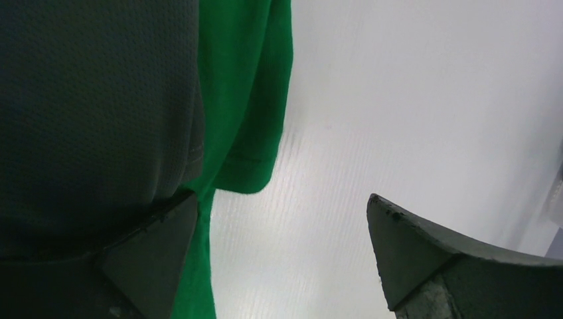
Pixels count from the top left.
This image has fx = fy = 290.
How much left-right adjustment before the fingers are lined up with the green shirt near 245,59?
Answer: It's 1.6 cm left.
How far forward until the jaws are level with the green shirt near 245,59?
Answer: About 4.4 cm.
